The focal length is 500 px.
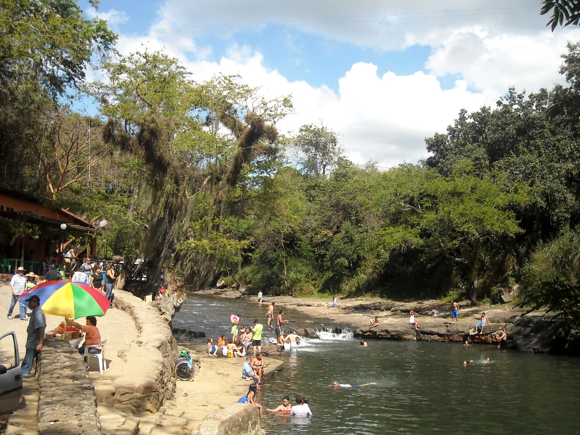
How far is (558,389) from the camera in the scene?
15422 mm

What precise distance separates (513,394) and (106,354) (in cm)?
1158

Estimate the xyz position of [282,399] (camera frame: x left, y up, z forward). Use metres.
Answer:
(0.21, -5.07, 13.99)

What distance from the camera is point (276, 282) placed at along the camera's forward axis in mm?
47844

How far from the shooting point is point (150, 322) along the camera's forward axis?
46.2ft

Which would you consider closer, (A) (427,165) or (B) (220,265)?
(B) (220,265)

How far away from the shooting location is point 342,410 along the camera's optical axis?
13273mm

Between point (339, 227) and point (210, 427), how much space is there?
41139 mm

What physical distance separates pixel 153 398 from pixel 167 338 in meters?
4.31

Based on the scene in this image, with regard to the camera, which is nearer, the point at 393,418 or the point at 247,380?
the point at 393,418

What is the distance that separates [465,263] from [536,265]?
16.4 ft

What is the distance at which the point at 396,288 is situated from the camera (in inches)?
1547

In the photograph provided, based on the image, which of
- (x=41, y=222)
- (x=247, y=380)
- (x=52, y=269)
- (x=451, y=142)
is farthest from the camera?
(x=451, y=142)

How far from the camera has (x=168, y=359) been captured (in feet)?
40.5

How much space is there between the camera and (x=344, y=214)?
48125 mm

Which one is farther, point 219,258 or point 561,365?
point 219,258

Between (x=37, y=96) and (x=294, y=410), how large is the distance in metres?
17.5

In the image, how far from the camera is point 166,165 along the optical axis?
22.8m

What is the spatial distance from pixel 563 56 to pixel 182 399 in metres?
31.0

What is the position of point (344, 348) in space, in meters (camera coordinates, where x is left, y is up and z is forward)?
(-2.51, -5.98, 23.00)

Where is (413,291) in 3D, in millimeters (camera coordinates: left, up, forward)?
(-9329, -5607, 38000)

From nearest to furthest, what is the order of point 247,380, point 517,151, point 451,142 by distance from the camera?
point 247,380 < point 517,151 < point 451,142

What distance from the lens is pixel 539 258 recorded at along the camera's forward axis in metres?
27.6
